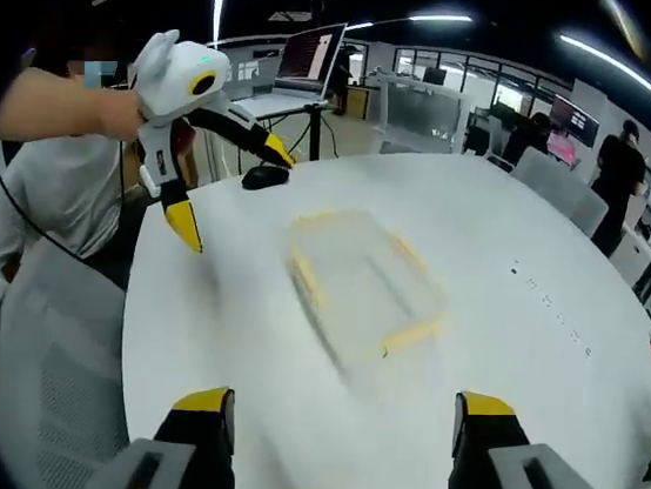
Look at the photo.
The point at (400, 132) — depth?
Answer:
1154 millimeters
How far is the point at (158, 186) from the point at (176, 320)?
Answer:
167 millimeters
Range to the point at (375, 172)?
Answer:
571 millimeters
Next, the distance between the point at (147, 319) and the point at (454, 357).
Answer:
379 millimeters
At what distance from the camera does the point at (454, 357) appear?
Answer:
222 millimeters
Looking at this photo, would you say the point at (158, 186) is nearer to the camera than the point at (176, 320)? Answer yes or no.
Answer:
Yes
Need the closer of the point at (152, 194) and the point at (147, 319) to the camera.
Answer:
The point at (152, 194)
